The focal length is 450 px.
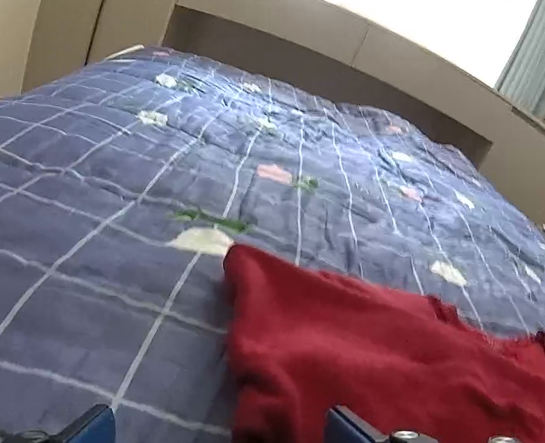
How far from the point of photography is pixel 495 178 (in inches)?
69.79

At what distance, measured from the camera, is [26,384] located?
0.509ft

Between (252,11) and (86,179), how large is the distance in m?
1.441

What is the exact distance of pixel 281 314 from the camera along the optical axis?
0.763 ft

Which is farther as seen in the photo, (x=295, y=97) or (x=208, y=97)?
(x=295, y=97)

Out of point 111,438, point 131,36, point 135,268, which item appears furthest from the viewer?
point 131,36

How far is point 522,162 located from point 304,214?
1.712m

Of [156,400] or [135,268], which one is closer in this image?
[156,400]

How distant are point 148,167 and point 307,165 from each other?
25.0 cm

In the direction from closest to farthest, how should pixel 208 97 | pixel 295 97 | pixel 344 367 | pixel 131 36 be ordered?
pixel 344 367, pixel 208 97, pixel 295 97, pixel 131 36

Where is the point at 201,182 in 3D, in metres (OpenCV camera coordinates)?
(-0.063, -0.036, 0.399)

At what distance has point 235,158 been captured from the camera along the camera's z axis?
1.632 ft

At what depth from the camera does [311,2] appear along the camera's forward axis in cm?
152.6

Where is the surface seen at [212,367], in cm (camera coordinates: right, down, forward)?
(-2.9, 7.2, 21.1)

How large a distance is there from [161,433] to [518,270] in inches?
22.50

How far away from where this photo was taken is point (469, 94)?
1638 millimetres

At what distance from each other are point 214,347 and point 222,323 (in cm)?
2.1

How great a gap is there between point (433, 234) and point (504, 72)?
6.244ft

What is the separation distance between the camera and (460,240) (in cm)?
58.2

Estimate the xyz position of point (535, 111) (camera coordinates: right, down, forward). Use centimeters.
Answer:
(141.1, -64.9, 204.9)

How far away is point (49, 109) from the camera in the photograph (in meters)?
0.434

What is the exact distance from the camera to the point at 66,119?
1.387 feet

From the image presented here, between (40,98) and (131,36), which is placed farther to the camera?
(131,36)
